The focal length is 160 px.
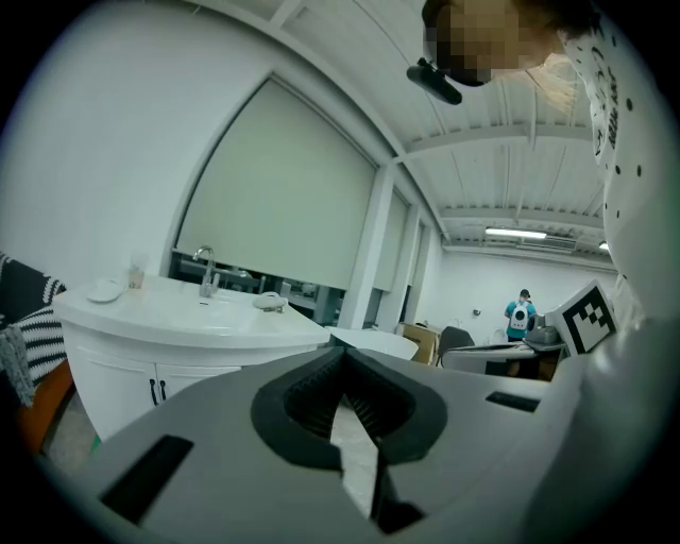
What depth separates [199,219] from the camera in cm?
76.2

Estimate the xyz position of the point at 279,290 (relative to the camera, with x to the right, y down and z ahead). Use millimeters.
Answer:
(-503, 173, 1253)

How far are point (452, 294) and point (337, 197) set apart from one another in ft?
12.932

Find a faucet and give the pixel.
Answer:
(205, 271)

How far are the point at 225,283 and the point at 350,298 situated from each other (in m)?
1.291

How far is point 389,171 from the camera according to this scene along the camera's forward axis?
179.7 cm

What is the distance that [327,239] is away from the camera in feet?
4.844

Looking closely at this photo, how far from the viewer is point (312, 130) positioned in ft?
3.834

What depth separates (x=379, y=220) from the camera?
5.794 ft

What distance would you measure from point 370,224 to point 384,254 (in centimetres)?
60.1

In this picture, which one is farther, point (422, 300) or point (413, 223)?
point (422, 300)

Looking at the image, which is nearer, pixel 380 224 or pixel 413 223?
pixel 380 224

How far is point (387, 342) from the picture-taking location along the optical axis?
1522 millimetres

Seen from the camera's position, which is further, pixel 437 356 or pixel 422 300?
pixel 422 300

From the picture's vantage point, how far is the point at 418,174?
1939 mm

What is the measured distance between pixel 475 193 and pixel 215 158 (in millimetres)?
3384

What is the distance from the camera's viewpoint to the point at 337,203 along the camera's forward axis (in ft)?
4.901

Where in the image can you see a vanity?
(181, 319)

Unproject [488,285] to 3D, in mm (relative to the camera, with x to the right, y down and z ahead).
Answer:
(3695, 400, 3205)
